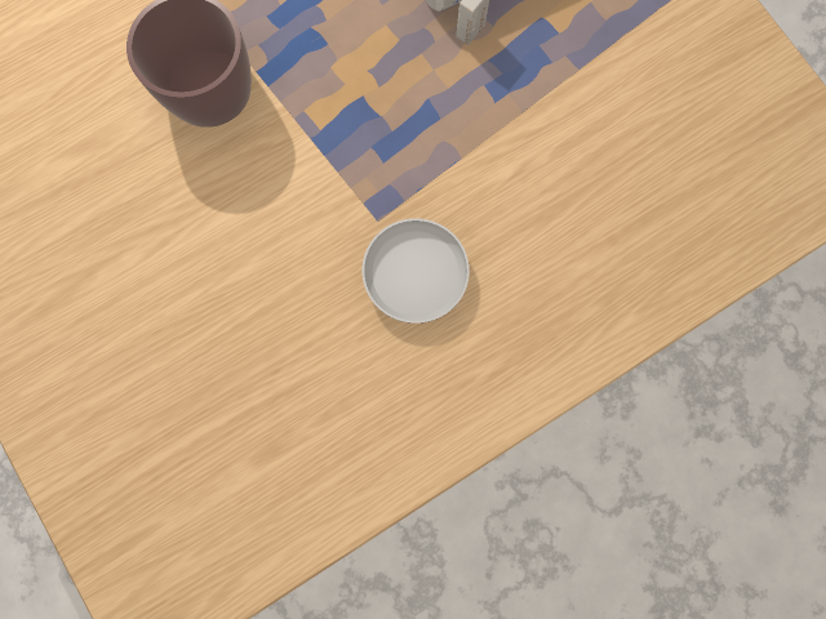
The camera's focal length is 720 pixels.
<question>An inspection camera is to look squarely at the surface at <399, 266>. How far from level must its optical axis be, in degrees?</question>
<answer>90</answer>
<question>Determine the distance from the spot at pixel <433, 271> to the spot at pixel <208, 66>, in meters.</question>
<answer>0.277</answer>
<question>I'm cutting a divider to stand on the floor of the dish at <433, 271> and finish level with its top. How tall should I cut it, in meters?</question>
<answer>0.012</answer>
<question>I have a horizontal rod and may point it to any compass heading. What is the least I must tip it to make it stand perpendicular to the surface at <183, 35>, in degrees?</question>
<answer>8</answer>
